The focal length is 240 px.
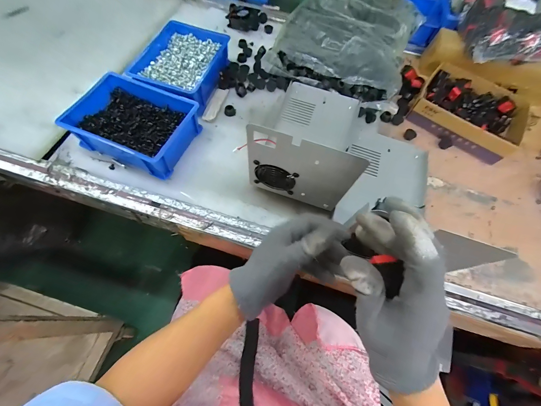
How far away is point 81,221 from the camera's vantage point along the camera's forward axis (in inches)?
41.58

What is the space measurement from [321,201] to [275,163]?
105mm

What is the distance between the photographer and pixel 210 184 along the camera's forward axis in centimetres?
44.3

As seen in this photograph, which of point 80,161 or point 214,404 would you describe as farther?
point 80,161

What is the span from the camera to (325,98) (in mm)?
522

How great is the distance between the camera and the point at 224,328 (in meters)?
0.274

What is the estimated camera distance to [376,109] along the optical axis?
53.1cm

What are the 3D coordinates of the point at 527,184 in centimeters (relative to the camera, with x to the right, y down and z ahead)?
(52.0, -3.7, 48.6)

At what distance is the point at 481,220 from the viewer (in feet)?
1.482

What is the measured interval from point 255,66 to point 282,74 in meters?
0.077

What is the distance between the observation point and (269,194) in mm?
439

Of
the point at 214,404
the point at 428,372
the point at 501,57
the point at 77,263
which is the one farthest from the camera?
the point at 77,263

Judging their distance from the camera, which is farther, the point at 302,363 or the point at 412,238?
the point at 302,363

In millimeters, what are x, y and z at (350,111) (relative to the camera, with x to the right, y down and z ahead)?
(170, -193, 508)

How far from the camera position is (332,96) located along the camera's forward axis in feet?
1.720

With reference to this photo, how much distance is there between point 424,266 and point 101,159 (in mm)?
529

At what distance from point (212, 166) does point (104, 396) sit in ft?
1.137

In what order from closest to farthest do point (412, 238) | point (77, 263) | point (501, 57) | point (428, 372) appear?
point (412, 238) < point (428, 372) < point (501, 57) < point (77, 263)

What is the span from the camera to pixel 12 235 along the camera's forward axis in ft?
3.054

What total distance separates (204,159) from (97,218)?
91.3cm

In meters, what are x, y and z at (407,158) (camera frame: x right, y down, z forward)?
(0.272, -0.089, 0.475)

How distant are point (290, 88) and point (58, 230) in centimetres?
113.8

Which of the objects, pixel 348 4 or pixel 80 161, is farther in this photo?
pixel 348 4
